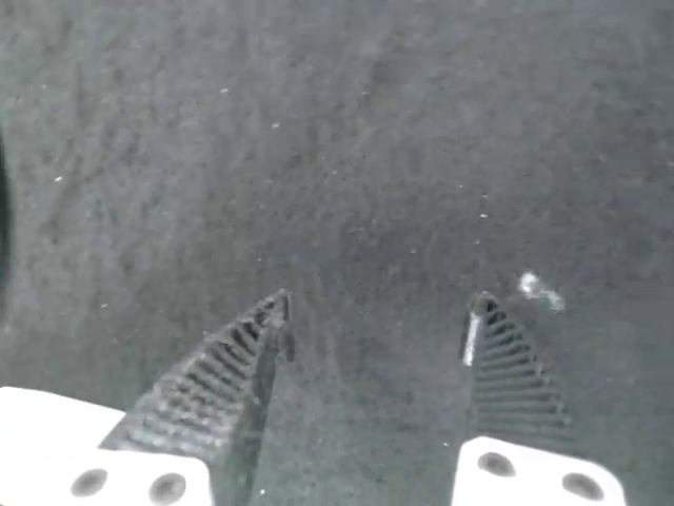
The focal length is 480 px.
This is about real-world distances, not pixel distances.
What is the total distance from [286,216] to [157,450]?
0.08m

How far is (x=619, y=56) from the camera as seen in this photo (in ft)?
0.43

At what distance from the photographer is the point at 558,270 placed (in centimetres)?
13.9

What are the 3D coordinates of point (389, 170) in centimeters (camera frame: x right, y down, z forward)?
(1.7, -2.2, 14.1)

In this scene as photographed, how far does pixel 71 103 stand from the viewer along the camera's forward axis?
0.490 feet

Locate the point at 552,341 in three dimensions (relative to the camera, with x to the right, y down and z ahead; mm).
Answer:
(65, 28, 141)

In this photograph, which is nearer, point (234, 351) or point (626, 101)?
point (234, 351)

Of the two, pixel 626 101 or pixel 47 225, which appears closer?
pixel 626 101

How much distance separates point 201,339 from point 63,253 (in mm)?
53

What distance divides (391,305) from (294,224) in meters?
0.04

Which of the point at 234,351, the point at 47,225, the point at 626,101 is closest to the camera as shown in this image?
the point at 234,351

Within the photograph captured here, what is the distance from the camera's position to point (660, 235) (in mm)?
136

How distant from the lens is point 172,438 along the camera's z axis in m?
0.08

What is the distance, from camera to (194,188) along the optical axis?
0.15 meters

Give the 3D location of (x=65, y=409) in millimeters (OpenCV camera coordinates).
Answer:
(-88, 54, 159)

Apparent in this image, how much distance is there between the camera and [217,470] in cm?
8.0

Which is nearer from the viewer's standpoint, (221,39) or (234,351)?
(234,351)

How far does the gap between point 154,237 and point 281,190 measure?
1.71 inches

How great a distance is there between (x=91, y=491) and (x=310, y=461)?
0.09 m

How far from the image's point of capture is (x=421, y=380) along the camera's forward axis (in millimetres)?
146

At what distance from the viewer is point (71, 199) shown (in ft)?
0.50

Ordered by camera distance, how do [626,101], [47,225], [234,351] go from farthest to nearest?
[47,225], [626,101], [234,351]

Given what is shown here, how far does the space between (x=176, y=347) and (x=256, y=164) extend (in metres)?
0.06
